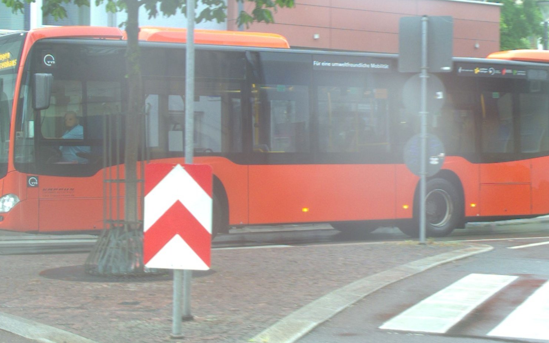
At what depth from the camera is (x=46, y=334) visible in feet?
30.0

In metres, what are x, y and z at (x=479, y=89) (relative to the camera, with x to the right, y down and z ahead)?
(3.26, -1.30, 20.34)

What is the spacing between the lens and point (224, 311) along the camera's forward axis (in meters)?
10.7

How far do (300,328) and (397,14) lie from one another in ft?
58.4

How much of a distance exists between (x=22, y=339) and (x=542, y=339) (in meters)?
3.90

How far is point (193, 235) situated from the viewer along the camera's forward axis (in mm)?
9094

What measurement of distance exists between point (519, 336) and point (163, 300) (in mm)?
3183

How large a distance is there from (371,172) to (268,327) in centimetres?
1022

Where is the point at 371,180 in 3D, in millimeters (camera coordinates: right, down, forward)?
(1449, 135, 19115)

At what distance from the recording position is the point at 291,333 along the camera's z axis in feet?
30.1

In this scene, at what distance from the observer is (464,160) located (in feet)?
66.0

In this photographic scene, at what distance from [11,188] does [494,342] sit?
8995mm

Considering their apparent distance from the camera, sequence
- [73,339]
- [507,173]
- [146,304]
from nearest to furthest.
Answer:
1. [73,339]
2. [146,304]
3. [507,173]

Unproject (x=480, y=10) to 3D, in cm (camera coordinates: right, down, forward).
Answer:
(448, -348, 2777)

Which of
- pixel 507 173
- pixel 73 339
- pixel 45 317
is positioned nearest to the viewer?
pixel 73 339

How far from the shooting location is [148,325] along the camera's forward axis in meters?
9.20

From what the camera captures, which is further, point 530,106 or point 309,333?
point 530,106

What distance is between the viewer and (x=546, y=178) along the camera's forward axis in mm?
21088

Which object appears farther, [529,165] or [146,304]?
[529,165]

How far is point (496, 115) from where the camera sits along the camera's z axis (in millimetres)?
20368

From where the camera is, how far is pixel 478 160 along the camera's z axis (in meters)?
20.3

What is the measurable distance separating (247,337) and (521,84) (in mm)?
12584

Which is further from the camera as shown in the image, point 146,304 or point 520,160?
point 520,160
